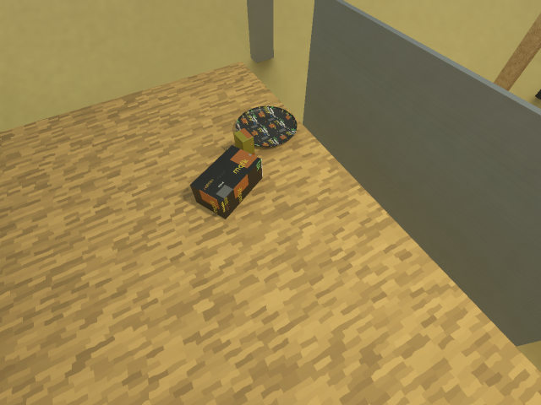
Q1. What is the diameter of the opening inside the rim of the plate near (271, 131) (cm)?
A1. about 17.1 centimetres

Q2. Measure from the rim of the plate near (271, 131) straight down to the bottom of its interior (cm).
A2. about 1.6 centimetres

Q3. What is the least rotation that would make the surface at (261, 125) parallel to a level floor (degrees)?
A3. about 0 deg

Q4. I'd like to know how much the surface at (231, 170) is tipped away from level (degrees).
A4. about 0 deg

